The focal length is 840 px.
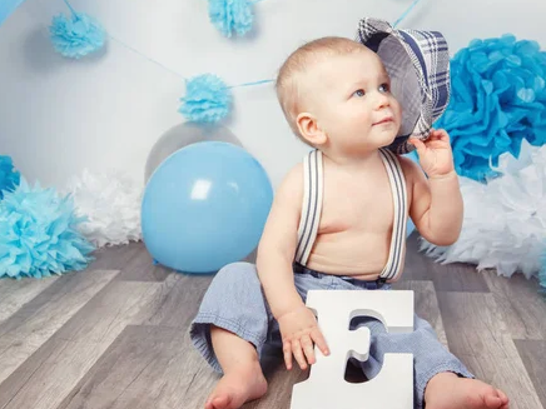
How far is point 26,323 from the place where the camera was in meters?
1.78

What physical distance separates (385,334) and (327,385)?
0.17 metres

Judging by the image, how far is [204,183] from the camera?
1.99 metres

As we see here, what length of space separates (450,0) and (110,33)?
102 cm

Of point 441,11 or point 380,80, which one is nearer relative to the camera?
point 380,80

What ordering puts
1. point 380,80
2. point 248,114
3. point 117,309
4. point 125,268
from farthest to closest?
point 248,114 → point 125,268 → point 117,309 → point 380,80

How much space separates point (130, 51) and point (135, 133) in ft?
0.83

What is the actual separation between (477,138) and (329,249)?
82 centimetres

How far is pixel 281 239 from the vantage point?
1.50 m

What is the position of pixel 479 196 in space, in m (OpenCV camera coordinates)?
(0.53, -0.02, 2.18)

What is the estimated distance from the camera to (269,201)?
2.06m

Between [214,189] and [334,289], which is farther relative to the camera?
[214,189]

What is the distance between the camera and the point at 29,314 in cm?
183

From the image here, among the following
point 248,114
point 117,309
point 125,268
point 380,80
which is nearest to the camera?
point 380,80

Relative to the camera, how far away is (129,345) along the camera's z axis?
1.63m

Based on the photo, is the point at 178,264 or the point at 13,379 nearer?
the point at 13,379

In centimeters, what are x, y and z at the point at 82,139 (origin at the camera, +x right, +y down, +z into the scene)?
(-61, -21, 269)

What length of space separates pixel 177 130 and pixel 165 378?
116cm

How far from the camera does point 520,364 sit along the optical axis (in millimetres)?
1505

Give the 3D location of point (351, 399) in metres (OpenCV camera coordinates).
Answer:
(0.12, 0.30, 1.31)

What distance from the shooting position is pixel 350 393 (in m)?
1.32

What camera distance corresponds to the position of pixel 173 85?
2615mm

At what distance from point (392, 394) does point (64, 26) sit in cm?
168
